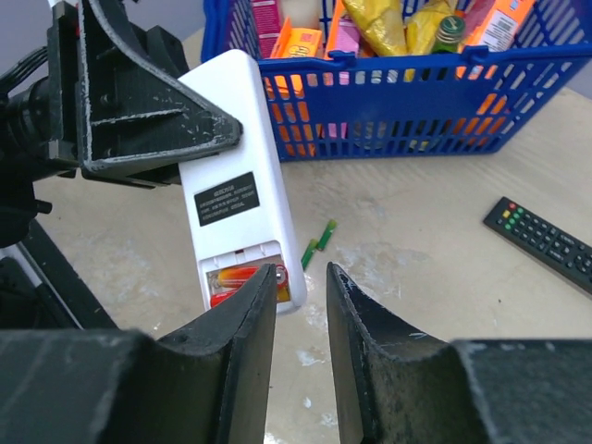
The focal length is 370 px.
> How far is it, along the gripper's heading, from the fingertips to the remote control at (527, 230) (cm)? Digits only.
20.0
> What is the forward (approach-axis) distance from the jaw tips to the basket at (435, 111) (cm)? Digits only.
28.5
> Operator check: the basket at (435, 111) left or right of TCP?
right
> The remote control at (527, 230), left or right of the fingertips, and how much (cm)? Digits only. Positive means right.
+27.8
